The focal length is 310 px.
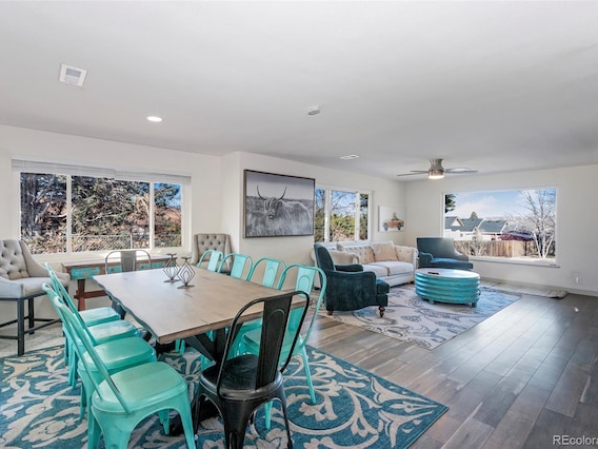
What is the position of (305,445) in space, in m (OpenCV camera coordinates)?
(0.04, 1.32, 1.85)

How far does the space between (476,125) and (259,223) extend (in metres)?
3.30

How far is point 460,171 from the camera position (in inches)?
222

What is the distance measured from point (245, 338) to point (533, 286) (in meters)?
6.88

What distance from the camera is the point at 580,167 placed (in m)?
6.16

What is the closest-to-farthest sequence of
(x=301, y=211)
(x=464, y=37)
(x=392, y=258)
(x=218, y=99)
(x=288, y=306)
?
1. (x=288, y=306)
2. (x=464, y=37)
3. (x=218, y=99)
4. (x=301, y=211)
5. (x=392, y=258)

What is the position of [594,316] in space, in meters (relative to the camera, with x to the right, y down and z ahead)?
(4.20, 1.31, 4.63)

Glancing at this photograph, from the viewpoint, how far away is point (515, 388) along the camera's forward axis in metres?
2.59

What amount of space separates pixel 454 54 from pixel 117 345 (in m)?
2.96

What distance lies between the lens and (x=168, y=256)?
4445mm

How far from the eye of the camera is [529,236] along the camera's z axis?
22.9ft

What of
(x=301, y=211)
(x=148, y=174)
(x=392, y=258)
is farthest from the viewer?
(x=392, y=258)

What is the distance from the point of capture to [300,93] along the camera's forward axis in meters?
2.67

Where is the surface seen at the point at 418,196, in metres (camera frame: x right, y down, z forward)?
(3.18, -0.75, 8.47)

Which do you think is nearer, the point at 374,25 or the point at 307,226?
the point at 374,25

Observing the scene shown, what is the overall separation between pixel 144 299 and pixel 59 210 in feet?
9.48

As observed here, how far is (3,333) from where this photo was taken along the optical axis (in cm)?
338

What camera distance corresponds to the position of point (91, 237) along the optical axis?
4215 millimetres

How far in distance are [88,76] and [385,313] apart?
14.4 ft

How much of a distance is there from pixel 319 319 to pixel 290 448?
2.51 meters

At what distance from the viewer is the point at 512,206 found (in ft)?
23.5

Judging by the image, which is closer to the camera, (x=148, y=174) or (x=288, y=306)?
(x=288, y=306)
